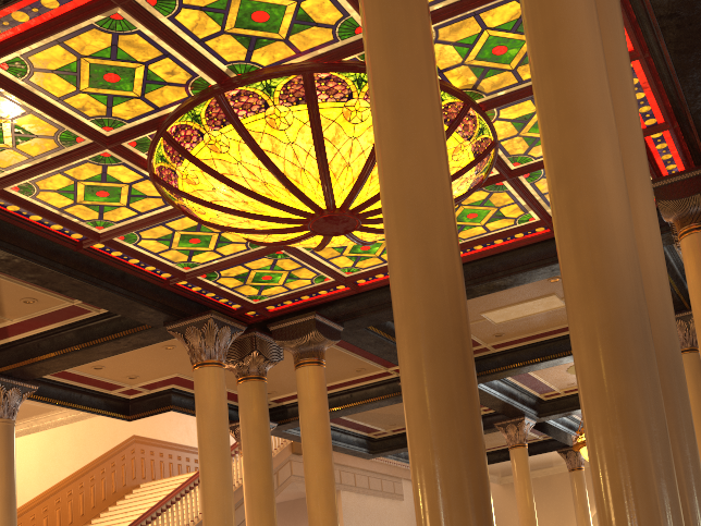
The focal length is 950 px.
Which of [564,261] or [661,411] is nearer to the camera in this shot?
[661,411]

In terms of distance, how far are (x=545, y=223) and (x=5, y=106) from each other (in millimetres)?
5235

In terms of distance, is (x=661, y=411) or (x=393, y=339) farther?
(x=393, y=339)

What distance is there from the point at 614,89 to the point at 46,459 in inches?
672

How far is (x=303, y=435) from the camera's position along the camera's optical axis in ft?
36.3

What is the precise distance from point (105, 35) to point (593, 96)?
3866mm

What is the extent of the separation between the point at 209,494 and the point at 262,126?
4618mm

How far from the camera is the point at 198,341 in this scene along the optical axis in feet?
36.3

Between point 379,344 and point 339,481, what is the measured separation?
33.0ft

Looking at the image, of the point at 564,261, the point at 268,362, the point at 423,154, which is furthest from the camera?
the point at 268,362

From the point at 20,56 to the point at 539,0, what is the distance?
4016 mm

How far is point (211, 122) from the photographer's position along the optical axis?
7.64m

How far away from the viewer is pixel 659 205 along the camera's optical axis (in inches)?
348

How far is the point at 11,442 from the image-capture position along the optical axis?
40.4ft

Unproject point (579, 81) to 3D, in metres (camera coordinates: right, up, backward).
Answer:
(1.00, 0.80, -4.29)

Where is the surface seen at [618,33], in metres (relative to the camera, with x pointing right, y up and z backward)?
(1.44, 1.24, -5.29)

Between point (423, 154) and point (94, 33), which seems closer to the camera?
point (423, 154)

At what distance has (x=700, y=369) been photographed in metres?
12.4

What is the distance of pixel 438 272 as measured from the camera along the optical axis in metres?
4.38

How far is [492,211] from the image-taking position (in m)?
9.89

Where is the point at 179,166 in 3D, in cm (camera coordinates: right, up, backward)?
(-136, 74, -813)

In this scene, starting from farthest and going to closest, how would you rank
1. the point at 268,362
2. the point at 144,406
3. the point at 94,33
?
the point at 144,406 > the point at 268,362 > the point at 94,33

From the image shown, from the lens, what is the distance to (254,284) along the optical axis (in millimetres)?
11147
